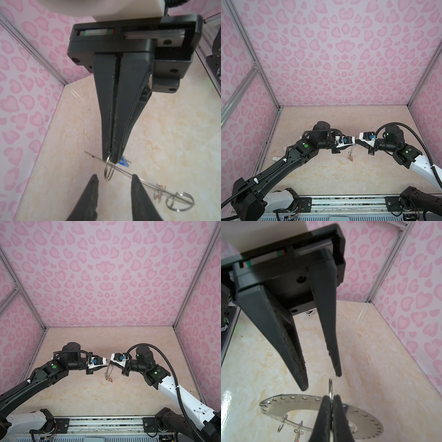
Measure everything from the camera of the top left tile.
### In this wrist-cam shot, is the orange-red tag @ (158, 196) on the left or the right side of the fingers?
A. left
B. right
B

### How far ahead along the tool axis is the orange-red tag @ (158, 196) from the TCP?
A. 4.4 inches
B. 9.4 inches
A

